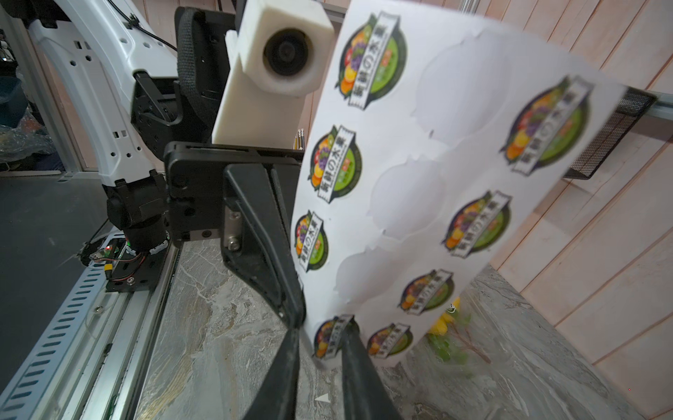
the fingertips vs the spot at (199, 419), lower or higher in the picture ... Higher
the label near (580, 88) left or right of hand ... Right
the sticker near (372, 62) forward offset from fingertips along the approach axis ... 7 mm
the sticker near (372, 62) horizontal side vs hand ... Right
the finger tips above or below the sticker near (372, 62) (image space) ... Below
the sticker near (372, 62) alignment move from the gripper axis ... 12 mm right / 92 mm up
